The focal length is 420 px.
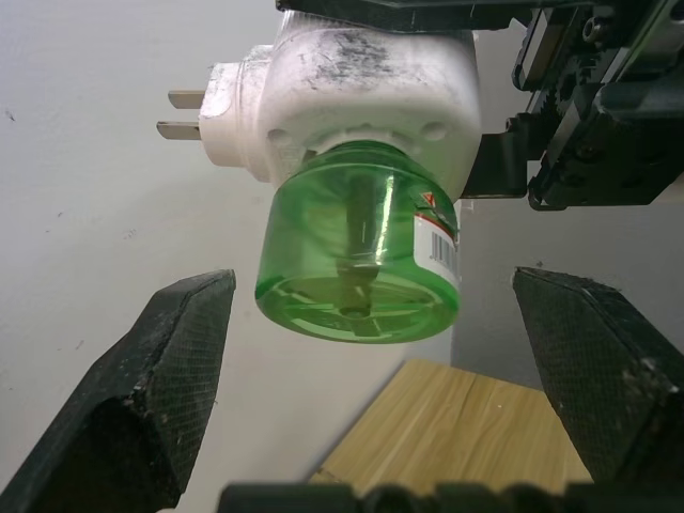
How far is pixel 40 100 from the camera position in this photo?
16.9 cm

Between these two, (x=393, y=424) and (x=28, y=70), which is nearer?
(x=28, y=70)

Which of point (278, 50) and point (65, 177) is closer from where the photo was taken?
point (278, 50)

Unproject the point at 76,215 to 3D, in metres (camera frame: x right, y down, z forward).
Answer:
(-0.118, -0.017, 0.185)

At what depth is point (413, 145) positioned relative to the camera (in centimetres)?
9.8

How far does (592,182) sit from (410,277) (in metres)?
0.063

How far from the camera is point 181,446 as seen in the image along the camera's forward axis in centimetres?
7.0

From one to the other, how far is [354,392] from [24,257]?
32.7 centimetres

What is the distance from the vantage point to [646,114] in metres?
0.088

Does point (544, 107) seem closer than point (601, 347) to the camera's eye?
No

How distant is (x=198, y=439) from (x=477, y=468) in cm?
36.3

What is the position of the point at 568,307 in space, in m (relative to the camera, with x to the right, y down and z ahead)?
(0.045, 0.010, 0.083)

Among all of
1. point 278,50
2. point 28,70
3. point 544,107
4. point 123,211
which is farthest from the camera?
point 123,211

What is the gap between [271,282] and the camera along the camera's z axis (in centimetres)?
8.1

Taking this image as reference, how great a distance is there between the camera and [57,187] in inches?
6.98

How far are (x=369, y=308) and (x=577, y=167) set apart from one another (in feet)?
0.211

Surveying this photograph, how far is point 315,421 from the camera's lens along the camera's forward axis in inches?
14.59

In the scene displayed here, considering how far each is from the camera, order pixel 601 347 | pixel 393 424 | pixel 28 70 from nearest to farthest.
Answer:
pixel 601 347 < pixel 28 70 < pixel 393 424

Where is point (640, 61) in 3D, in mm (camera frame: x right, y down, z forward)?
(61, -40, 85)

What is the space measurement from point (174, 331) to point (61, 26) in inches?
6.81

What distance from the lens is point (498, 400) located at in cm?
46.0

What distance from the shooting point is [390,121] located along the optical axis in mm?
92

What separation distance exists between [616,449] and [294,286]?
61mm
